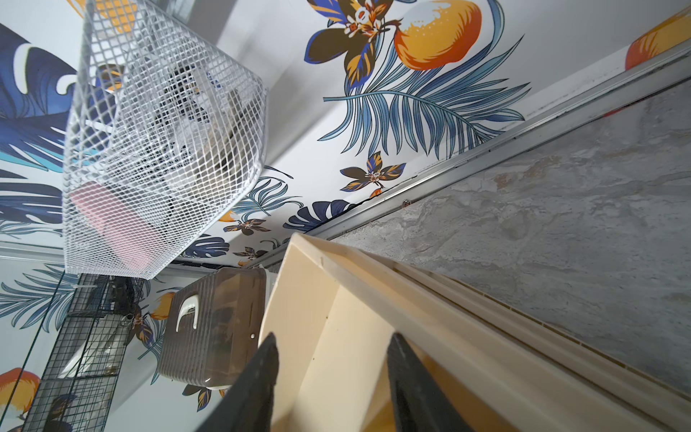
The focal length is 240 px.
Of point (x=414, y=209) and point (x=507, y=133), the shallower in depth is point (x=507, y=133).
Comparing point (x=581, y=69) with point (x=547, y=24), the object at greater depth is point (x=581, y=69).
Between point (x=551, y=305) and point (x=427, y=268), the lens is nearest to point (x=551, y=305).
From the lens, point (x=135, y=381) is about 644 millimetres away.
From point (x=135, y=381) to point (x=427, y=268) it is 804 millimetres.
As the crow flies, point (x=414, y=209) to point (x=581, y=69) is 256 millimetres.
Measured in 3D, the distance from point (x=547, y=24) to point (x=551, y=305) is 278 millimetres.
